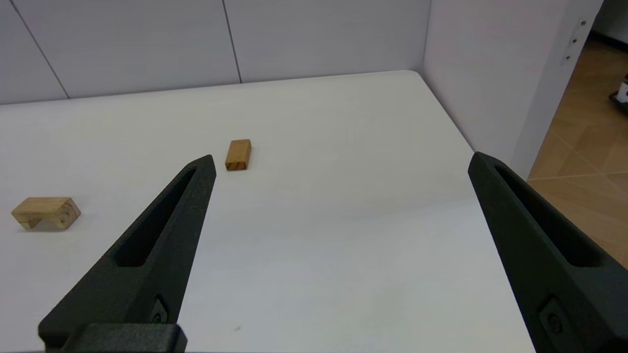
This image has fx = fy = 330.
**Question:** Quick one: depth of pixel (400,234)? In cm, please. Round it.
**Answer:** Roughly 34 cm

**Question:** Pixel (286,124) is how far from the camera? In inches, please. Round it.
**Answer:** Roughly 21 in

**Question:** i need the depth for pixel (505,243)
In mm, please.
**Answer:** Roughly 100 mm

